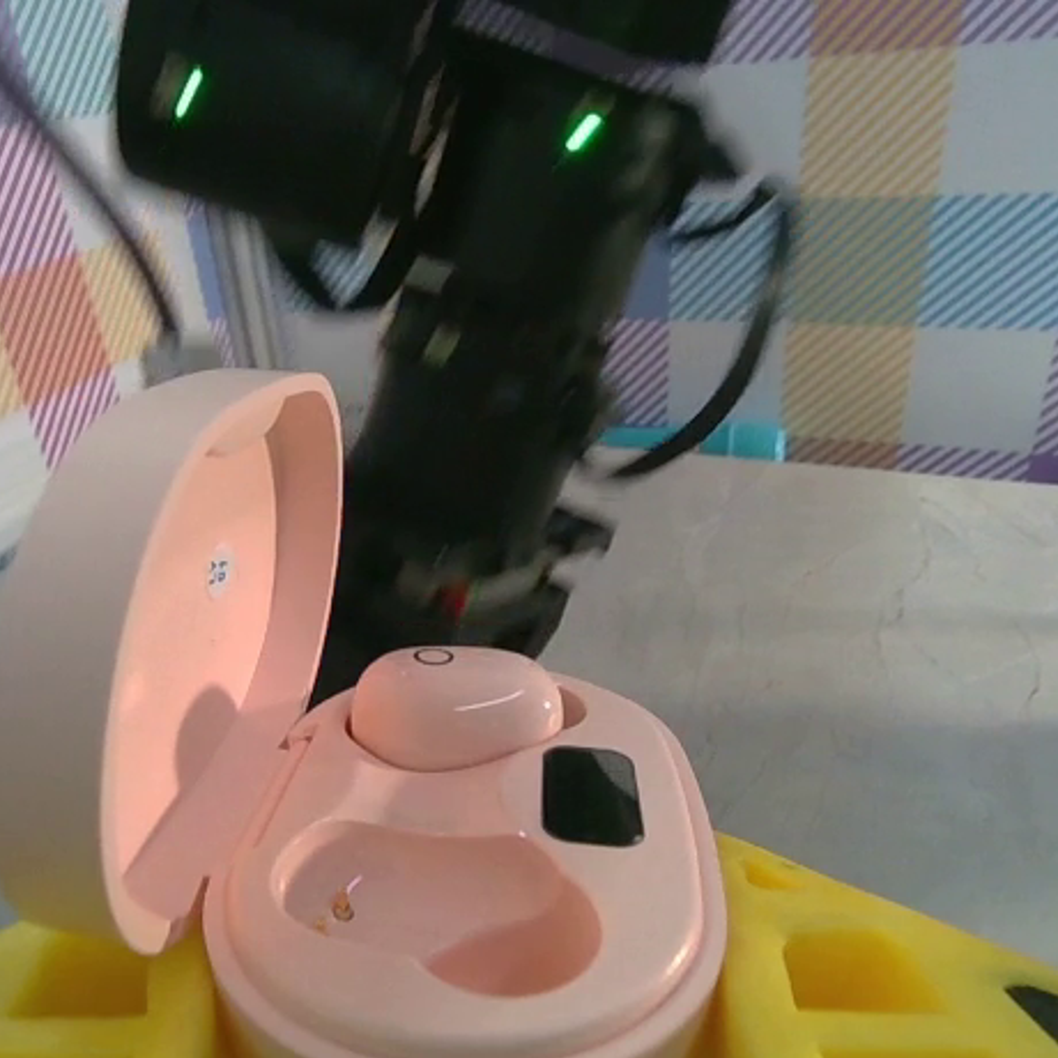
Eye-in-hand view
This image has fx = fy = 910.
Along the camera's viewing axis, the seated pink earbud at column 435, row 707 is 8.3 centimetres out.
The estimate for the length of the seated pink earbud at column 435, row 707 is 2.0 centimetres.
